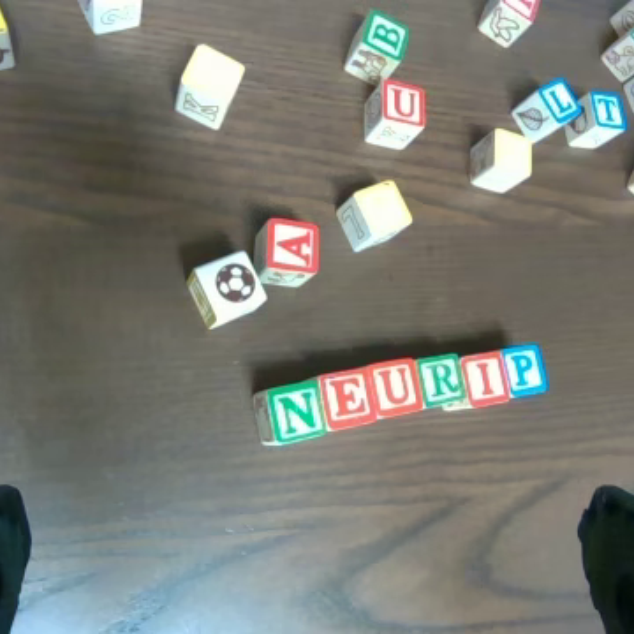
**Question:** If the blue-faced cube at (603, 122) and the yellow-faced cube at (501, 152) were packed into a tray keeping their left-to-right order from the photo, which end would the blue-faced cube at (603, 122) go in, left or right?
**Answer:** right

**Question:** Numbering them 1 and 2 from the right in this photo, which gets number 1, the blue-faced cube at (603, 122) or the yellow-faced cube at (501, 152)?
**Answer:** the blue-faced cube

